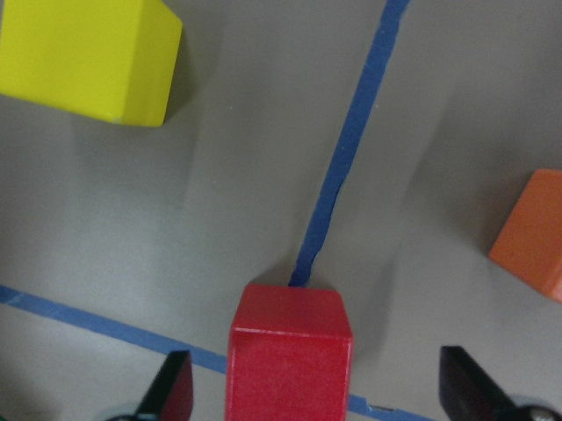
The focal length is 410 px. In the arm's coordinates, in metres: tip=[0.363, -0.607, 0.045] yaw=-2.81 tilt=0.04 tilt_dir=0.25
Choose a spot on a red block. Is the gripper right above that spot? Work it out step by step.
Red block: pixel (290, 363)
Going straight down, the gripper lands at: (312, 353)
Offset right in the picture ≈ -0.009 m
Offset up in the picture ≈ -0.004 m
Picture right, in the arm's axes = (cos(yaw), sin(yaw)) = (cos(-2.81), sin(-2.81)) = (-0.946, -0.326)
Picture up, in the arm's axes = (-sin(yaw), cos(yaw)) = (0.326, -0.946)
Move = offset right * picture right + offset up * picture up = -0.009 * (-0.946, -0.326) + (-0.004) * (0.326, -0.946) = (0.007, 0.007) m
Goal = tip + move = (0.363, -0.607) + (0.007, 0.007) = (0.370, -0.600) m
Length of the move = sqrt(0.007^2 + 0.007^2) = 0.010 m
Lined up (within 0.02 m)? 0.010 < 0.02, so yes
